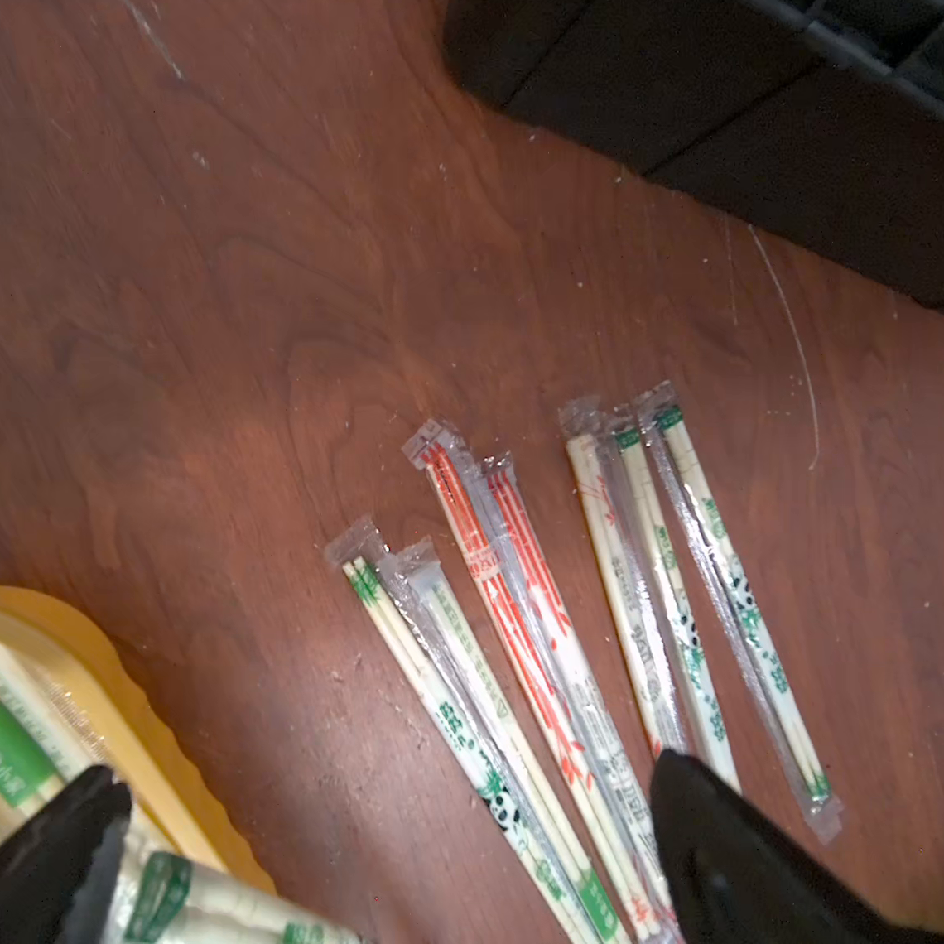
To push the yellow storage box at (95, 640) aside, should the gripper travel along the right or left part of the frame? left
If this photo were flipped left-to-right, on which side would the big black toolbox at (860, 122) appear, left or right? left
